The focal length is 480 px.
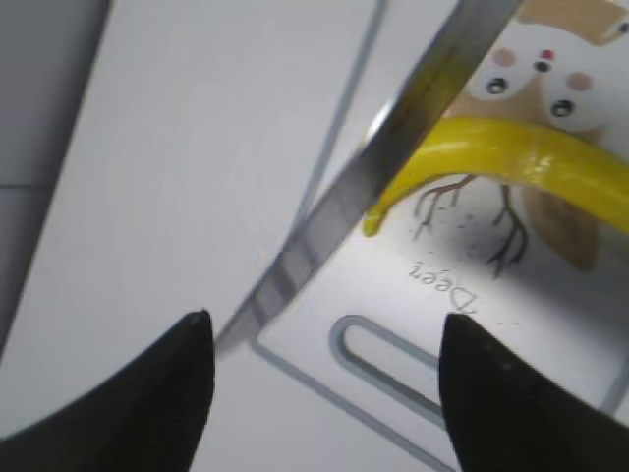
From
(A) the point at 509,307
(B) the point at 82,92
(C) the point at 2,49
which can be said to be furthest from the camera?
(B) the point at 82,92

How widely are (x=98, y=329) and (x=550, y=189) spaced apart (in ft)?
1.22

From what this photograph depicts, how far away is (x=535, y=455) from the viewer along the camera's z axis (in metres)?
0.07

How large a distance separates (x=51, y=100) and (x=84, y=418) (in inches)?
16.41

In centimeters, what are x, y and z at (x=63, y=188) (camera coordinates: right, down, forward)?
(-22.3, -2.9, 42.7)

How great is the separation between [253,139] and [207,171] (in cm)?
4.6

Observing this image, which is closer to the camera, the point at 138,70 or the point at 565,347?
the point at 565,347

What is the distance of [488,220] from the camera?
29.8 cm

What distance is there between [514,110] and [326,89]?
0.401ft

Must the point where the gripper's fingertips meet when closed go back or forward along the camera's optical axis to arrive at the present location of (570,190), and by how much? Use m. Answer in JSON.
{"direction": "forward", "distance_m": 0.136}

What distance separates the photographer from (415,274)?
0.32m

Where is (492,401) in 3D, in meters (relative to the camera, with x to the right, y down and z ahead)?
(0.032, 0.032, 0.088)

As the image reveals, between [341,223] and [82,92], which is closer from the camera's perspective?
[341,223]

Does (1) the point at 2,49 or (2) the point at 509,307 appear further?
(1) the point at 2,49

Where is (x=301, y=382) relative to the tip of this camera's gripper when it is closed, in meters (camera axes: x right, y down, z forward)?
(-0.014, 0.084, 0.230)

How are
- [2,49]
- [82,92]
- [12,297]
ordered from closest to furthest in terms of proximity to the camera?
[2,49] < [82,92] < [12,297]

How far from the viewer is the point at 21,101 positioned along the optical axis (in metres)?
0.40

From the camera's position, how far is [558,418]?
2.91 inches

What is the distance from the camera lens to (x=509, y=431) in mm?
81

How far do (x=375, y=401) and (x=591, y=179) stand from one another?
0.19 m

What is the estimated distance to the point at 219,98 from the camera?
365 mm

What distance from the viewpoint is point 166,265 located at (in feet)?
1.28

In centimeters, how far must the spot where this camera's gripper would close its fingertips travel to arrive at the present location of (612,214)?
20.1

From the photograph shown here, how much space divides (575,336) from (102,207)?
366 mm

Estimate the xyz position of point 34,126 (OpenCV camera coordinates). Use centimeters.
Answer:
(-24.1, -8.1, 41.5)

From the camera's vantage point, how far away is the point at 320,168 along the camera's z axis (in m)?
0.34

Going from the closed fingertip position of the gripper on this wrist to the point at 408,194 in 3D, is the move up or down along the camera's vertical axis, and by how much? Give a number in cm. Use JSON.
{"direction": "up", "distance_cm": 5.0}
